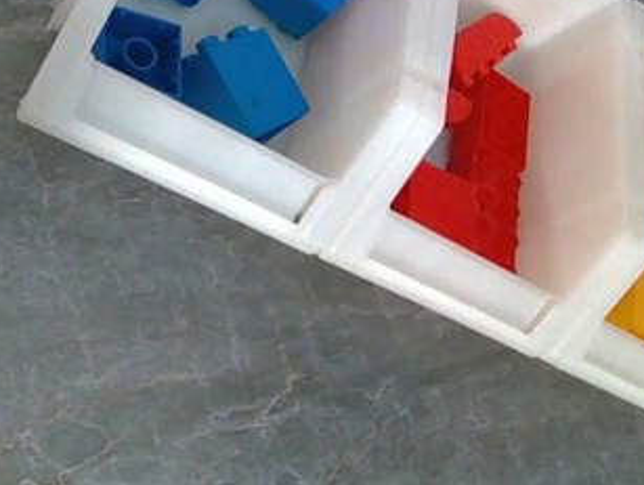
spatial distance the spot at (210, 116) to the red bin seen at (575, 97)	19.1 centimetres
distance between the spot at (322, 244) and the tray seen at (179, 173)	6.2 centimetres
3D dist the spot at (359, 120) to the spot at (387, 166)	2.1 centimetres
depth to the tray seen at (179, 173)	28.2 centimetres
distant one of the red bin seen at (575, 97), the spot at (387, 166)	the red bin seen at (575, 97)
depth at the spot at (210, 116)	31.1 centimetres
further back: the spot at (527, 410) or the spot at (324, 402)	the spot at (527, 410)
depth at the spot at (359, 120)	30.5 centimetres
